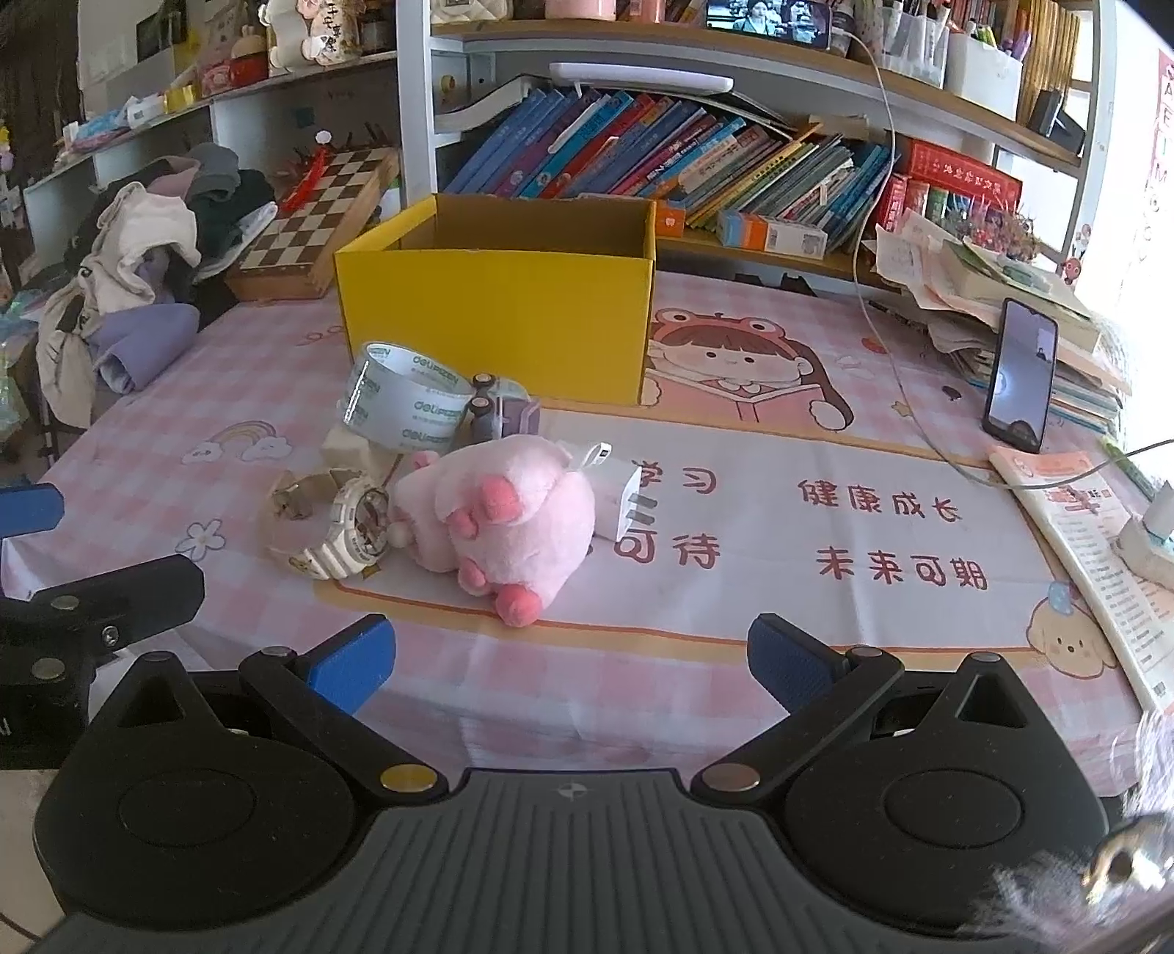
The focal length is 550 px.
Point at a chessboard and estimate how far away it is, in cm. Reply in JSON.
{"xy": [291, 256], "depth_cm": 56.4}
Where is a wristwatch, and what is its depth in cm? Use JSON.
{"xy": [356, 534], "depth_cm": 26.8}
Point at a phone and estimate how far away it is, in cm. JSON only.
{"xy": [1017, 395], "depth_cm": 40.6}
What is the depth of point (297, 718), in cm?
6.6
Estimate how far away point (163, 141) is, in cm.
81.2
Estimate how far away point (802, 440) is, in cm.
39.3
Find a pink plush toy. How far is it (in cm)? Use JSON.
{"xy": [515, 511], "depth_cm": 23.1}
